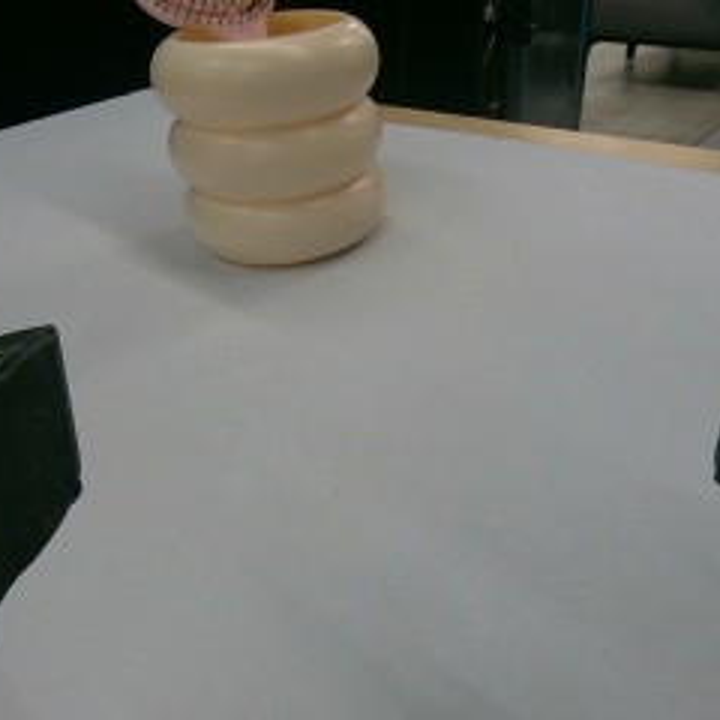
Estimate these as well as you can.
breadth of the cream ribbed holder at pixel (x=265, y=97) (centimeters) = 10
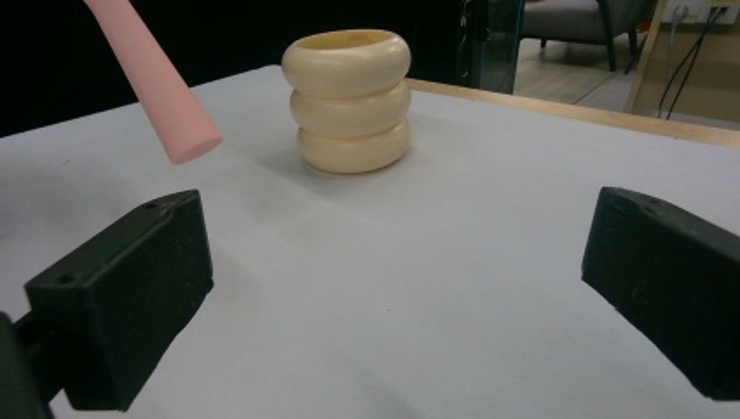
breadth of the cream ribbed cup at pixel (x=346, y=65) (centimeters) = 10
